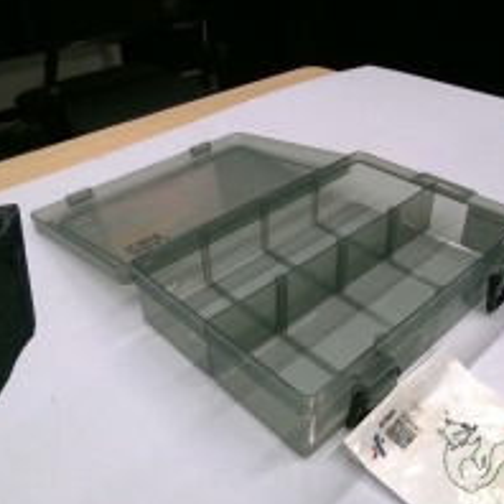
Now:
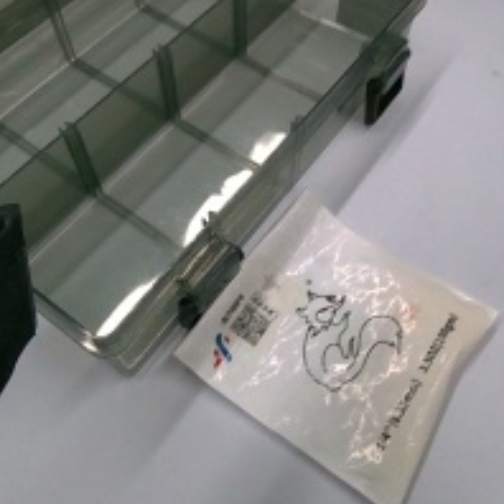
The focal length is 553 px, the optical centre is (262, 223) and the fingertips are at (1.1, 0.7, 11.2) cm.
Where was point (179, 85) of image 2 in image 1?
[348, 267]
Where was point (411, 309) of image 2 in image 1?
out of view
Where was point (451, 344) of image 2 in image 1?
out of view
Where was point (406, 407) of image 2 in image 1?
out of view
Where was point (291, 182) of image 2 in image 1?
[428, 344]
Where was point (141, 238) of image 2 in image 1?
[314, 366]
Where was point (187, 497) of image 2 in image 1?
out of view
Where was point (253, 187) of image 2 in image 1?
[409, 325]
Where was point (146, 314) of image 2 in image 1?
[336, 388]
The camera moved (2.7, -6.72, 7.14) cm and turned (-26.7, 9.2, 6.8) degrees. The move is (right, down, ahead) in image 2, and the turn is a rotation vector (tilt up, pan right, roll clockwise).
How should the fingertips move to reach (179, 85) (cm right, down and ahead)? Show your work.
In image 1: (348, 267)
Lens distortion: small
With the camera's turn undone = (348, 267) rotated by (26.7, -9.2, -6.8) degrees = (249, -7)
Disparity in y = -7 - 85 = -92 px
Pixels from centre = -7 - 223 = -230 px
Depth = (focal length · move down - pixels from centre · move ahead) / disparity = (553 · (-6.72) - (-230) · 7.14) / (-92) = (-3716.16 - (-1642.2)) / (-92) = -2073.96 / (-92) = 22.5 cm
Right of the camera = (x - centre x) · depth / focal length = (179 - 262) · 22.5 / 553 = -3.4 cm
Down from the camera = (y - centre y) · depth / focal length = (85 - 223) · 22.5 / 553 = -5.6 cm
From the fingertips = (right, down, depth) - fingertips = (-3.4, -5.6, 22.5) - (1.1, 0.7, 11.2) = (-4.5, -6.3, 11.3) cm
If I closed now, would that point be between the fingertips? no
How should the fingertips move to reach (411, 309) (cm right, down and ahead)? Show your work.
In image 1: out of view, so can't triangulate
Depth ≈ 19.0 cm
Right of the camera = (x - centre x) · depth / focal length = (411 - 262) · 19.0 / 553 = 5.1 cm
Down from the camera = (y - centre y) · depth / focal length = (309 - 223) · 19.0 / 553 = 3.0 cm
From the fingertips = (right, down, depth) - fingertips = (5.1, 3.0, 19.0) - (1.1, 0.7, 11.2) = (4.0, 2.3, 7.8) cm
If I closed now, would that point be between the fingertips? no
